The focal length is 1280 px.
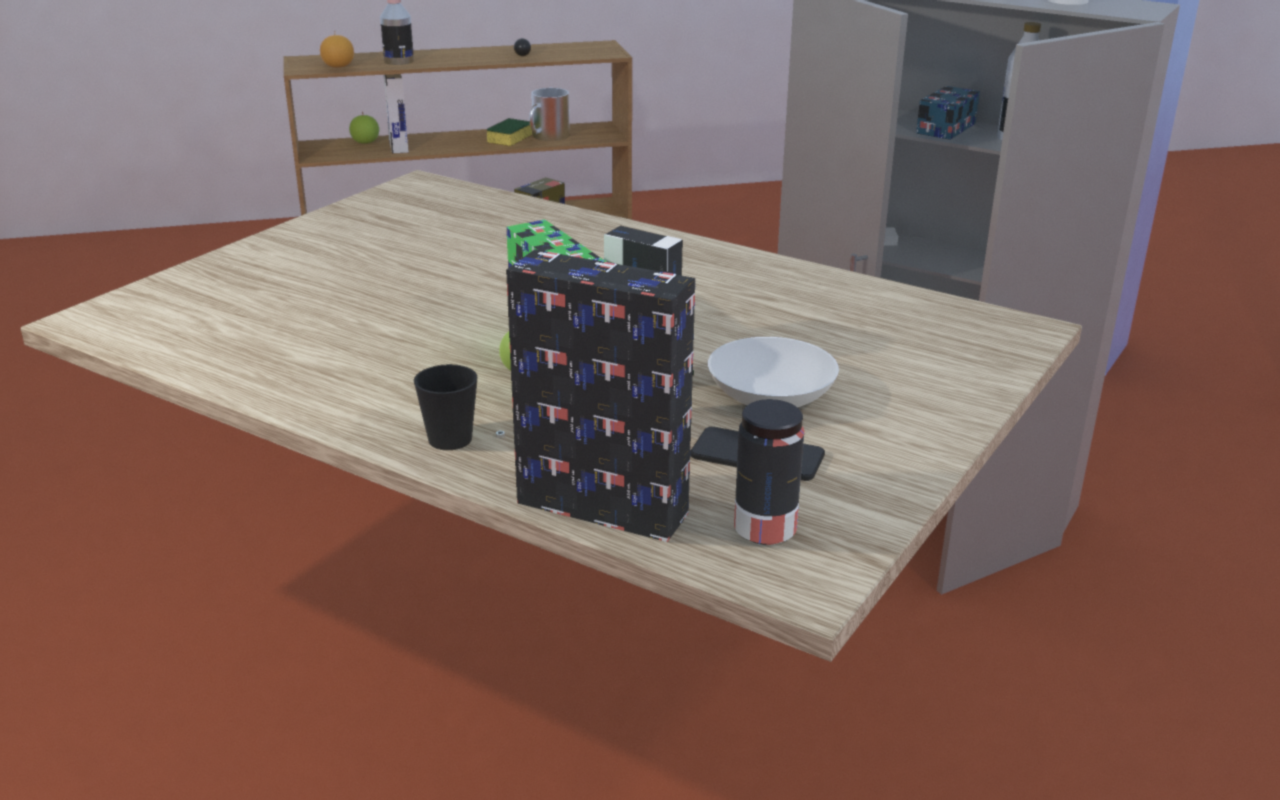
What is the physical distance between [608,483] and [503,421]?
274 mm

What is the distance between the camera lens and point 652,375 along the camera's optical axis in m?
1.268

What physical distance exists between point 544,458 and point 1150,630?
4.867ft

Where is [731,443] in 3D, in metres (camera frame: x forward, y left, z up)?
(1.522, -0.109, -0.052)

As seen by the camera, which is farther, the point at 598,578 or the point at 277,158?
the point at 277,158

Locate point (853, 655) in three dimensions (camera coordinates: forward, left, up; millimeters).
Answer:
(2292, -384, -459)

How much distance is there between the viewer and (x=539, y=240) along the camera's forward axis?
1.689 meters

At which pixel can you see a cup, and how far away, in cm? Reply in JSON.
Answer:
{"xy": [447, 408], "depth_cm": 148.3}

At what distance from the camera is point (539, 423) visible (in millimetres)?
1355

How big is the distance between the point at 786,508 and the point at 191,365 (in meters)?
0.859

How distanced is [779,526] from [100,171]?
3.363 meters

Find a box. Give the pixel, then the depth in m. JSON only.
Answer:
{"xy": [602, 390], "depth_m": 1.301}

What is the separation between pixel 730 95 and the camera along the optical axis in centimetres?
439.4

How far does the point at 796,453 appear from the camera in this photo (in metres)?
1.303

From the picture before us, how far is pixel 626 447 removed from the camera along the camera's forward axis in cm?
132.1

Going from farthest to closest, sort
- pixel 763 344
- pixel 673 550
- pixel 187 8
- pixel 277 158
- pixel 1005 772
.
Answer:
pixel 277 158, pixel 187 8, pixel 1005 772, pixel 763 344, pixel 673 550

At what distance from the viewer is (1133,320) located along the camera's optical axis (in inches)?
140.02

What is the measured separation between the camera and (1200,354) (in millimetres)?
3372

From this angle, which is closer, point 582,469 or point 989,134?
point 582,469
